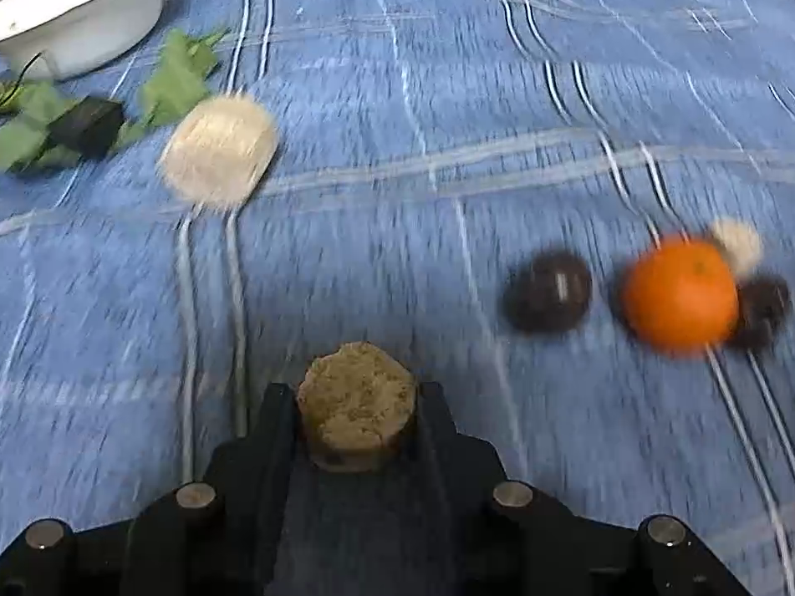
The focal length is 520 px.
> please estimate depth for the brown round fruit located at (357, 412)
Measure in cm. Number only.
11
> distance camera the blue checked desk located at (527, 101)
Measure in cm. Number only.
21
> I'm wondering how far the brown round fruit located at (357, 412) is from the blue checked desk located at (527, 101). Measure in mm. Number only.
161
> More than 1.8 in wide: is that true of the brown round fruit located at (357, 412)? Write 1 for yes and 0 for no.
0
